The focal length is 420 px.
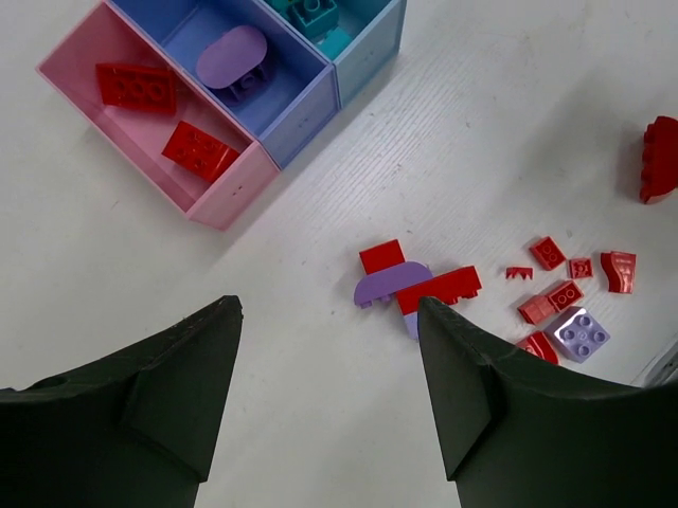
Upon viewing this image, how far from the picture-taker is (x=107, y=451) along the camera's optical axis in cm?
6.7

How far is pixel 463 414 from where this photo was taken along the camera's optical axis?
9.3cm

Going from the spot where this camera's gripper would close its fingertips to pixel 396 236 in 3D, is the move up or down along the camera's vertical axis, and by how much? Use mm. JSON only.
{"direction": "up", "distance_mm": 36}

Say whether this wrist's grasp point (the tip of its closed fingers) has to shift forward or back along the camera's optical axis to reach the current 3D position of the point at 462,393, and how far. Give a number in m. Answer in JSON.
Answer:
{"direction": "back", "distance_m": 0.056}

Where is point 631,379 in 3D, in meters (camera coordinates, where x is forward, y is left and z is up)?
(0.332, -0.235, -0.097)

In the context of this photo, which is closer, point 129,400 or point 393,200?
point 129,400

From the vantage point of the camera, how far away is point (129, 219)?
36.6cm

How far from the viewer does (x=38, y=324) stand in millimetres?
365

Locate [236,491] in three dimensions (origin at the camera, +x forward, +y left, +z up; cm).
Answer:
(34.5, 8.8, -19.4)

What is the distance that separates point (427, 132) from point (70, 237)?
33.0cm

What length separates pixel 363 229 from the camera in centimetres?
35.3

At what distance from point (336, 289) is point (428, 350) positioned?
0.225 meters

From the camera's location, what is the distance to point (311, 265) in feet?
1.161

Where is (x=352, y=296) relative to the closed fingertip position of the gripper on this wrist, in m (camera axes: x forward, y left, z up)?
(0.200, -0.014, -0.015)

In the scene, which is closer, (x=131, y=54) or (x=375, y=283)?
(x=375, y=283)

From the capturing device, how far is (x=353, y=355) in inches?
13.65

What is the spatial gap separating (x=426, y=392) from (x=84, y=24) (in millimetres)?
387

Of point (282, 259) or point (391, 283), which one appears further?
point (282, 259)

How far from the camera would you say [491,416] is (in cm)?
7.5

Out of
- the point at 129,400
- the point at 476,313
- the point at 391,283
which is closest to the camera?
the point at 129,400

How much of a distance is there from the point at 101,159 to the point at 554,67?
1.340 ft

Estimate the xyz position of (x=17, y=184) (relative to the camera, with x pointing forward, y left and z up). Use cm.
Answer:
(37.5, 29.7, 6.9)

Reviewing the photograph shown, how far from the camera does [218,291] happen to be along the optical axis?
35.7 cm

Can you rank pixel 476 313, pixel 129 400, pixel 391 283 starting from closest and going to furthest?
pixel 129 400
pixel 391 283
pixel 476 313

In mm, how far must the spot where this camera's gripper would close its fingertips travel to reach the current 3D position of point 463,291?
193

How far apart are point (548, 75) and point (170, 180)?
0.334 metres

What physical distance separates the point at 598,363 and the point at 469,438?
310 mm
